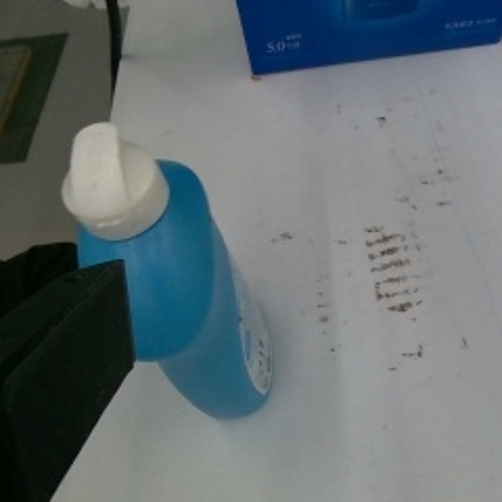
> distance from camera to the white cap at [116, 193]? Measure in millimeters.
146 mm.
> Say how far the blue cardboard box at [304, 34] is from the white cap at [116, 193]. Measure in millimeters.
327 mm.
> For the white cap at [116, 193], is its width over 24 mm? (Y/N)
Y.
> For this image, determine the depth of the blue cardboard box at [304, 34]. Measure in millimeters.
414 mm.
